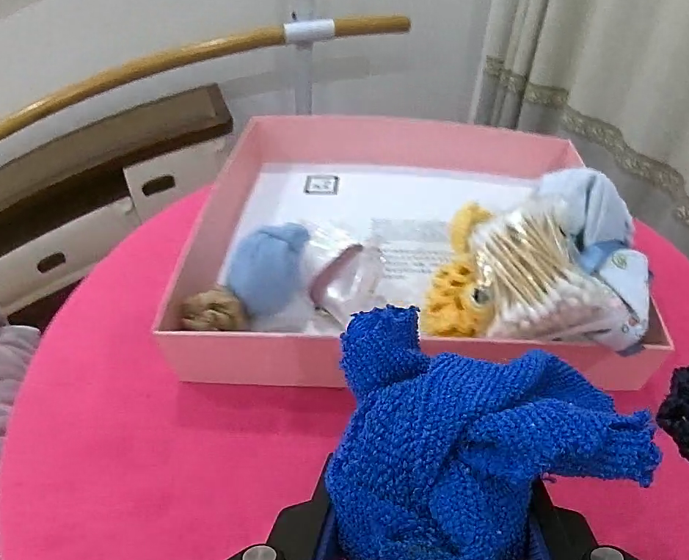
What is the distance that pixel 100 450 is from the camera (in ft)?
0.92

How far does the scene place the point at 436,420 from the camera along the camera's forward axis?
0.09 metres

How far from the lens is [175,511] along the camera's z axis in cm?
24.8

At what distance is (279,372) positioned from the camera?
297mm

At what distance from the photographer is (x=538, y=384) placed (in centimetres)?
9.2

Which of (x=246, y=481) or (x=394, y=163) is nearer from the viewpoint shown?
(x=246, y=481)

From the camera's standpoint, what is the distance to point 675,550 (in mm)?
205

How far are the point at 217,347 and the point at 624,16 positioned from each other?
1116 mm

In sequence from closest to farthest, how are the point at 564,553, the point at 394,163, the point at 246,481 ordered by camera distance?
the point at 564,553 → the point at 246,481 → the point at 394,163

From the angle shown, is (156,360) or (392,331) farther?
(156,360)

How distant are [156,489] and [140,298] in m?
0.18

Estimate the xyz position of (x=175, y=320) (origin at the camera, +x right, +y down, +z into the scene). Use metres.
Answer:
(-0.118, 0.024, 0.306)

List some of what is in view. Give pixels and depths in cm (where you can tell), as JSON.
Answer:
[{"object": "light blue garment", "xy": [596, 208]}, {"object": "pink box", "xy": [268, 360], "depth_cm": 28.9}, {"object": "pink round table", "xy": [148, 472], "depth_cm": 26.8}, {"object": "bright blue knitted cloth", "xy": [464, 466], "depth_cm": 8.4}, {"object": "yellow knit", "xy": [453, 289]}, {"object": "light blue ball", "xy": [270, 275], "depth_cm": 33.1}]

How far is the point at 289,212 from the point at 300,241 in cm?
10.4

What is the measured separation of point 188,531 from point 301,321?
0.17 meters

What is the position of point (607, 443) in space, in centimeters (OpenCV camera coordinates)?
(5.2, 3.2, 7.7)

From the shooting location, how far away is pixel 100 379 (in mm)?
320

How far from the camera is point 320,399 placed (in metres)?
0.30
